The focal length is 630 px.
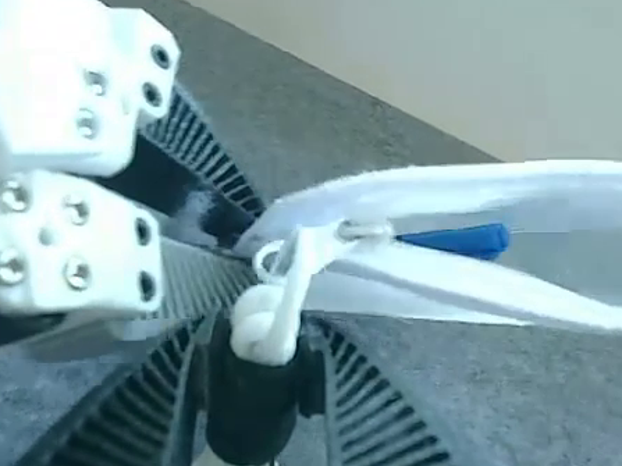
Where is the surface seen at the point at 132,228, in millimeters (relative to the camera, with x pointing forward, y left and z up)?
(115, 33, 1)

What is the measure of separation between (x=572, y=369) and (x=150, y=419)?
0.283 metres

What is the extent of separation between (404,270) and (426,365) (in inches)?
6.79

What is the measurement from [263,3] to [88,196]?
18.15 inches

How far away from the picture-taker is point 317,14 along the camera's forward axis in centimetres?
50.2

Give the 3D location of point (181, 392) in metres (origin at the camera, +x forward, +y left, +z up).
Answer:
(0.104, 0.021, -0.026)

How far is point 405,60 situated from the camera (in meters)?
0.476

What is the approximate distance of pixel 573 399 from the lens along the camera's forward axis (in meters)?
0.314

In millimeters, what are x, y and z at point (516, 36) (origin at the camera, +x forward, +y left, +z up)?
(428, -140, 134)

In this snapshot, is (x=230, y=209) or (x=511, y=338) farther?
(x=511, y=338)

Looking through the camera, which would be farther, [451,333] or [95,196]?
[451,333]

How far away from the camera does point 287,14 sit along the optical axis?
0.518 m

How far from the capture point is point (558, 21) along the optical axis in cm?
41.0

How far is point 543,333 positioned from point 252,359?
263mm

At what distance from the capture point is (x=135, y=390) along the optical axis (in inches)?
4.00

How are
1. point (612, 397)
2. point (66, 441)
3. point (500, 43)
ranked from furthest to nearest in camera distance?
point (500, 43) → point (612, 397) → point (66, 441)

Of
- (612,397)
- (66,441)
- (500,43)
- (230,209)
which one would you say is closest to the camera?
(66,441)

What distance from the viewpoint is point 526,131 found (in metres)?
0.448

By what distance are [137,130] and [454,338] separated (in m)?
0.234

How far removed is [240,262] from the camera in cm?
16.0

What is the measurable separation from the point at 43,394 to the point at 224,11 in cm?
39.5

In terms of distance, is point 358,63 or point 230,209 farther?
point 358,63

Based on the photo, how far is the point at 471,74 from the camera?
45.4cm
